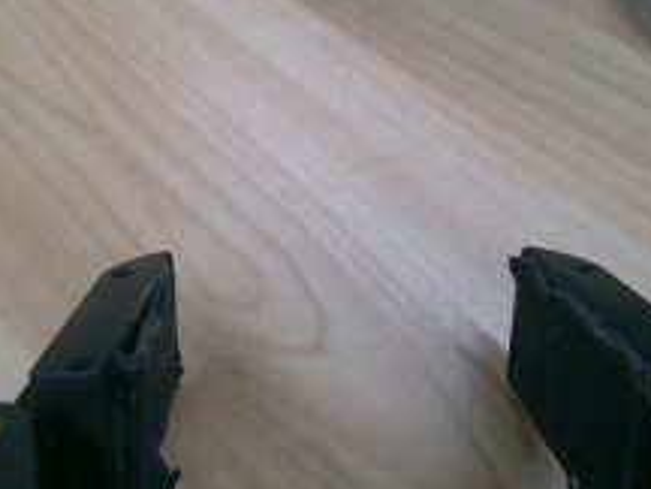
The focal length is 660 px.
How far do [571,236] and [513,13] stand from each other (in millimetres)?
59

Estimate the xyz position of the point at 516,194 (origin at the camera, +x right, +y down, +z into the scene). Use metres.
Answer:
(0.036, -0.009, 0.127)

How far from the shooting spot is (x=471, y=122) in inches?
5.33

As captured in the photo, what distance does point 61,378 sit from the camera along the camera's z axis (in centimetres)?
6.2

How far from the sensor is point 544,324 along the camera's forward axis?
83 millimetres

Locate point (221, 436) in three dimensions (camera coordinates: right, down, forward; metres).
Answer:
(-0.017, 0.030, 0.102)

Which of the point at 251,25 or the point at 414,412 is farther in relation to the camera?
the point at 251,25

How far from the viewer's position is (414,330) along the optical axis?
0.112m

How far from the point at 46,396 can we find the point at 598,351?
58 mm

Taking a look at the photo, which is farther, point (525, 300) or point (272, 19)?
point (272, 19)

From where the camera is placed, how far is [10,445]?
0.192 feet

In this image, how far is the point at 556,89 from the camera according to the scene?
0.140 meters

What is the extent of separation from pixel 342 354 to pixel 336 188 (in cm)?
3.4

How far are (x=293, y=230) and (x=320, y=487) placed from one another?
0.150 ft

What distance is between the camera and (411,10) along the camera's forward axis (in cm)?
15.2

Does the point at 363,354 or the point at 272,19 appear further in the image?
the point at 272,19

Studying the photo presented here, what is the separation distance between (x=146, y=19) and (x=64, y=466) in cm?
11.5

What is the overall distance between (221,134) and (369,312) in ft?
0.160

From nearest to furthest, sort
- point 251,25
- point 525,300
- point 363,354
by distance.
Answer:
1. point 525,300
2. point 363,354
3. point 251,25

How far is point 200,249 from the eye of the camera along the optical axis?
12.0 centimetres

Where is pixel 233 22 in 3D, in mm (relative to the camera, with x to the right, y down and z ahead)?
(-21, -51, 150)

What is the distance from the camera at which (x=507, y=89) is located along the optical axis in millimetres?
140

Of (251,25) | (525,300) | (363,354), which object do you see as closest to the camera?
(525,300)
